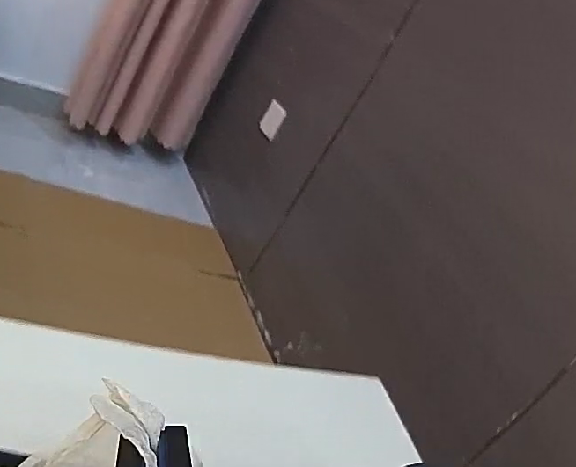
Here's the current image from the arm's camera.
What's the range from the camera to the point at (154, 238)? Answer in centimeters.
135.7 cm

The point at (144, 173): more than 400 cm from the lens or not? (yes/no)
no

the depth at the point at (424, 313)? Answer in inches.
35.7 in

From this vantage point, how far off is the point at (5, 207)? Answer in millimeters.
1119 mm

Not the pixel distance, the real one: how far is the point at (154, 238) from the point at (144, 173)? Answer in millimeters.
366 mm

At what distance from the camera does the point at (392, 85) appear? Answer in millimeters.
1112 mm

